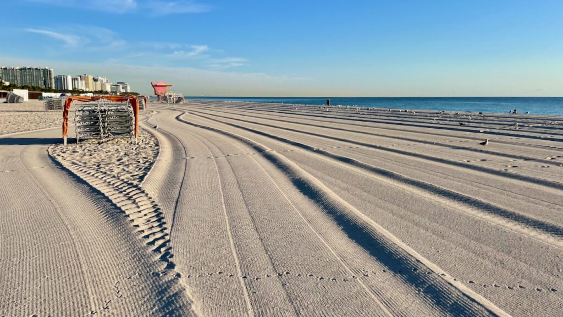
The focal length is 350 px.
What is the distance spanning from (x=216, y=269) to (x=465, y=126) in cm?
1723

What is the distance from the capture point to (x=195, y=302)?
2.72 m

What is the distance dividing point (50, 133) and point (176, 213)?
12.0 meters

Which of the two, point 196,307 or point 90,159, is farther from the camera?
point 90,159

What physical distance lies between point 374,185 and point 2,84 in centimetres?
7883

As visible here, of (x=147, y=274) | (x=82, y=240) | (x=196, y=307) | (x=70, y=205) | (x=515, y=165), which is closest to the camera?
(x=196, y=307)

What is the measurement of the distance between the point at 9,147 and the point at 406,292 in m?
11.7

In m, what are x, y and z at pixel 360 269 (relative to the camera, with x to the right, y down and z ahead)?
(0.73, 1.02, 3.26)

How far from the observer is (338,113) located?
30.1m

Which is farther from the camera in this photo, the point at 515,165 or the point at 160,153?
the point at 160,153

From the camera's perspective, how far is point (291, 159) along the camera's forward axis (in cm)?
869

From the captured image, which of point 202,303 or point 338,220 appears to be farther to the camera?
point 338,220

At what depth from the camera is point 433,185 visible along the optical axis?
6.15 meters

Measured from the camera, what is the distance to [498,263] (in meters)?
3.37

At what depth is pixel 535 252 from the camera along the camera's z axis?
359 centimetres

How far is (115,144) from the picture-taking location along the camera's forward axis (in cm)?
1101

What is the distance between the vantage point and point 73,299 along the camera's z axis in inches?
109

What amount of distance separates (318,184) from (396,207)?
62.6 inches

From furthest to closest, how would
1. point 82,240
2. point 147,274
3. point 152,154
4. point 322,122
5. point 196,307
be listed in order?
1. point 322,122
2. point 152,154
3. point 82,240
4. point 147,274
5. point 196,307

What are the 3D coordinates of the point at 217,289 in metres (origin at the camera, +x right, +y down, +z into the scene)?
(-0.52, 1.08, 2.91)

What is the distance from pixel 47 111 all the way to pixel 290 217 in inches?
1171

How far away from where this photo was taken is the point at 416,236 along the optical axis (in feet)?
13.1

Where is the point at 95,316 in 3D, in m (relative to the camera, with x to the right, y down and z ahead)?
(-1.35, 1.15, 2.58)
